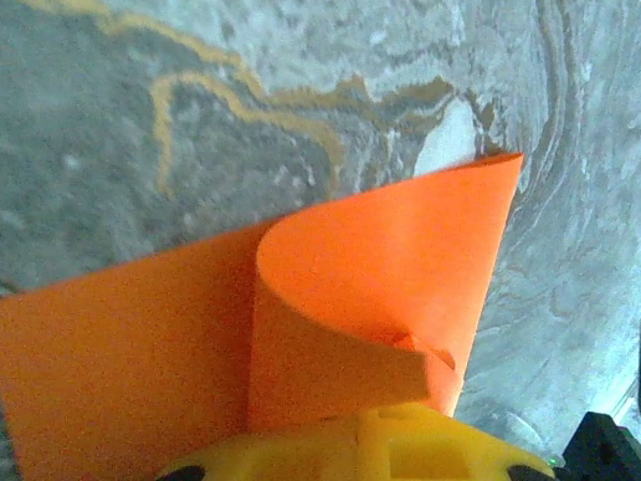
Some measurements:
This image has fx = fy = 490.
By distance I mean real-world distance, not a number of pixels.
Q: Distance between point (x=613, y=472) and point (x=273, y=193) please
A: 16.0 cm
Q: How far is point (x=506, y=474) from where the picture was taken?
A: 6.1 cm
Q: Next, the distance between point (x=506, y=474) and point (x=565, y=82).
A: 8.8 cm
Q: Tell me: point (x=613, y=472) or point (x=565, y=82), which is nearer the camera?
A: Point (x=565, y=82)
